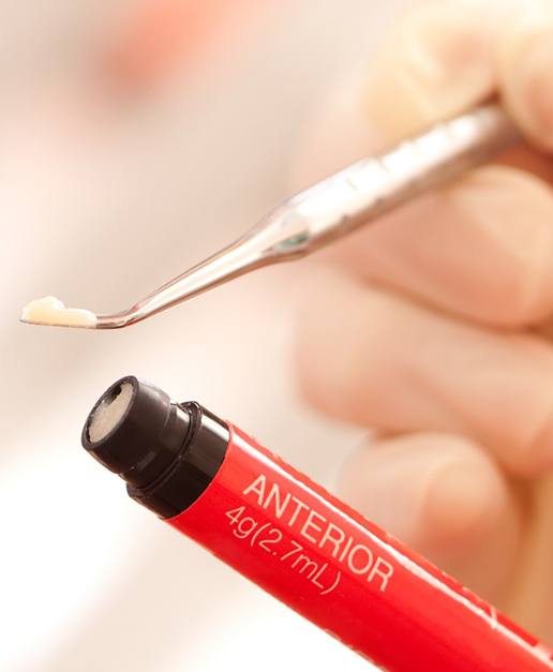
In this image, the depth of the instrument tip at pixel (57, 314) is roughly 6.4in.
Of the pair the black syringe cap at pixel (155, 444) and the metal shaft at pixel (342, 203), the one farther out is the metal shaft.
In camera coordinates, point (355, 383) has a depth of 9.1in.
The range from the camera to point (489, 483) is 8.6in.
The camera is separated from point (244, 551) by 6.3in.
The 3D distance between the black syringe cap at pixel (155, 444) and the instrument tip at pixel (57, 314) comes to 0.7in.
